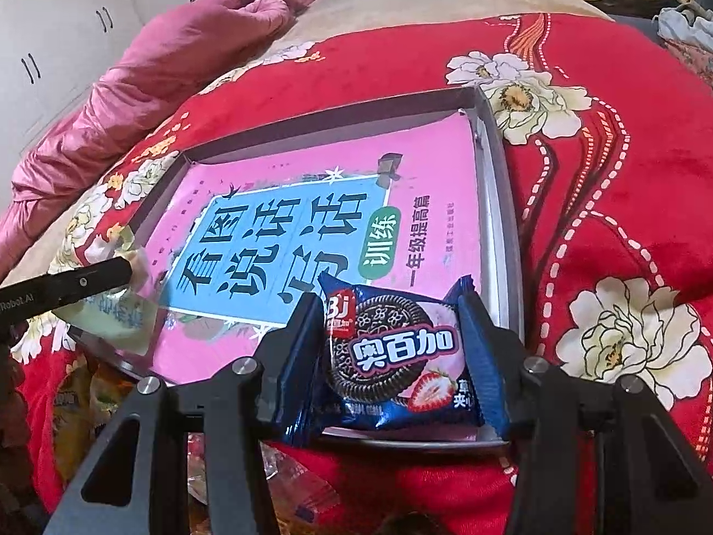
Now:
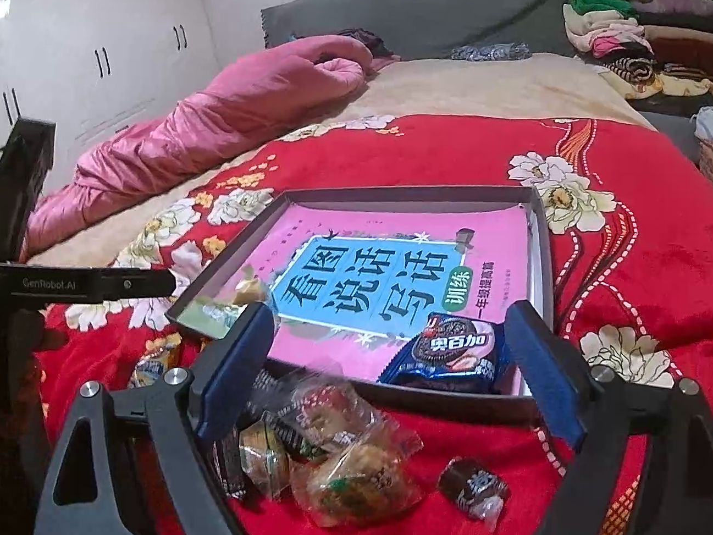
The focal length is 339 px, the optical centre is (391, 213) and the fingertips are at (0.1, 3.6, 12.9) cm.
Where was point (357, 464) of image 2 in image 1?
out of view
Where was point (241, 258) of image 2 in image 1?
[137, 242]
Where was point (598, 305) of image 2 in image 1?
[592, 250]
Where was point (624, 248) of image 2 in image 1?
[616, 158]
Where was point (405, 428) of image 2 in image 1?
[314, 476]
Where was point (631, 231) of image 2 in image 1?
[619, 133]
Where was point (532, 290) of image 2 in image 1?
[489, 231]
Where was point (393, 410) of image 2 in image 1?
[301, 449]
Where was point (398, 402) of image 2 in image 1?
[310, 439]
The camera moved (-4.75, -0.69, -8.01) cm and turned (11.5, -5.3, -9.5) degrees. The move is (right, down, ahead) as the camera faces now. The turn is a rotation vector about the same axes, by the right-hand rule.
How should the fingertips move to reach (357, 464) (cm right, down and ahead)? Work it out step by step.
Same point in image 1: out of view, so can't triangulate
Estimated depth ~ 12.4 cm
Right of the camera ~ -1.6 cm
Down from the camera ~ 11.6 cm
Offset = (right, down, depth) - fingertips = (-1.6, 11.6, 12.4) - (0.1, 3.6, 12.9) = (-1.7, 8.0, -0.5) cm
Between the fingers? no
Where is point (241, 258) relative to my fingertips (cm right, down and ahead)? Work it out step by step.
Same point in image 1: (137, 242)
Lens distortion: too large to triangulate
Estimated depth ~ 34.0 cm
Right of the camera ~ -16.3 cm
Down from the camera ~ 4.9 cm
Offset = (right, down, depth) - fingertips = (-16.3, 4.9, 34.0) - (0.1, 3.6, 12.9) = (-16.4, 1.3, 21.1) cm
Between the fingers? no
